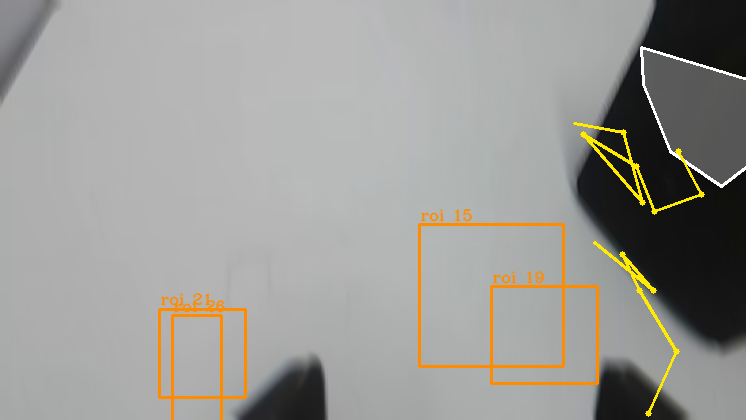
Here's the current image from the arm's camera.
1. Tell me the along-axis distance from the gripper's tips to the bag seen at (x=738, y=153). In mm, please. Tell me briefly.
I'd say 220mm.
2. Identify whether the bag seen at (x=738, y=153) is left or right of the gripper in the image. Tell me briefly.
I'm going with right.
